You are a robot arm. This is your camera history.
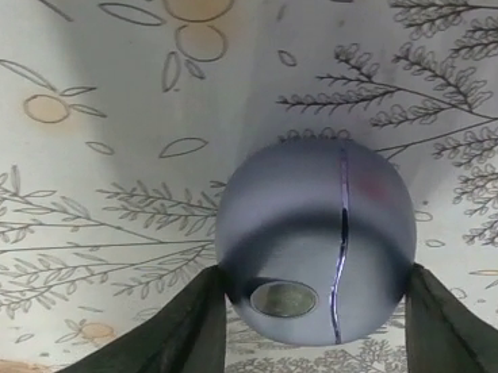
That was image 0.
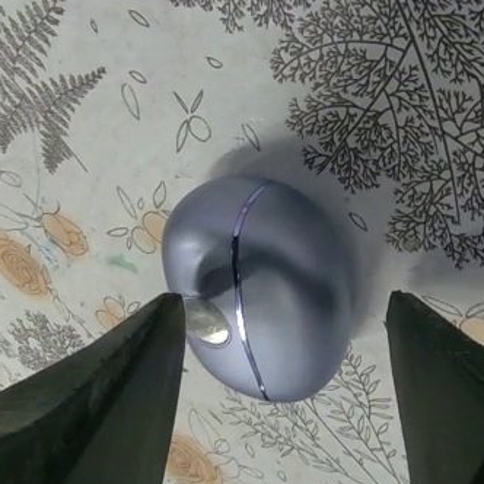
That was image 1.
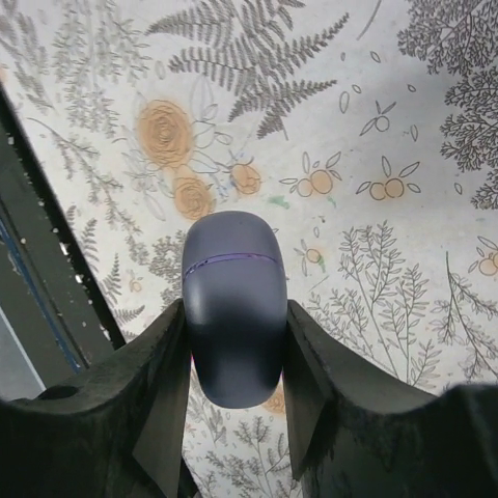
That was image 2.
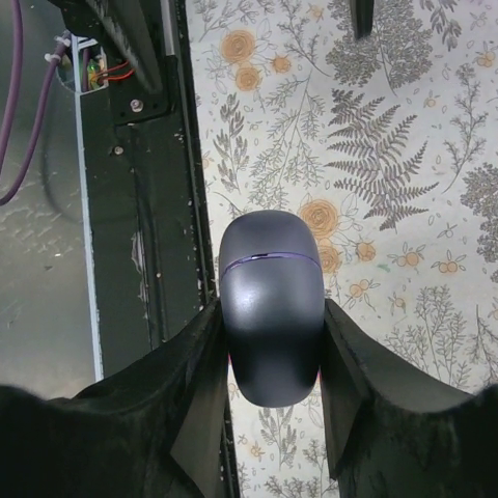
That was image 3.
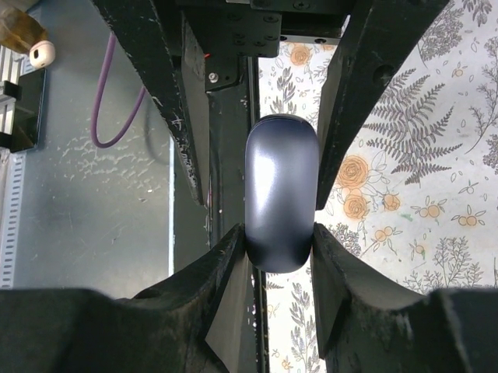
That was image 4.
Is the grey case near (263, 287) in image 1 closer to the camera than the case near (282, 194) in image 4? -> no
